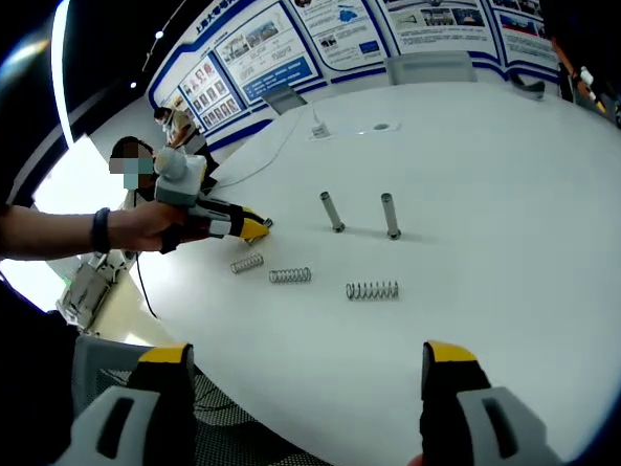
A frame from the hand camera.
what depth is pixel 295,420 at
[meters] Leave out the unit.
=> 0.140
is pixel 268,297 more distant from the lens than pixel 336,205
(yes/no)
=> no
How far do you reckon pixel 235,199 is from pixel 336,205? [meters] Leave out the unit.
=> 0.289
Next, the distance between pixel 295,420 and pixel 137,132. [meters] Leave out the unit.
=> 5.055
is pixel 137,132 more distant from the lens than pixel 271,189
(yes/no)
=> yes
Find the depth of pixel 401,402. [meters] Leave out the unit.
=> 0.122
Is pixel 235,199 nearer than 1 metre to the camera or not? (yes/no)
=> yes
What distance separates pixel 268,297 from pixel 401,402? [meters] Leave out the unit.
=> 0.187
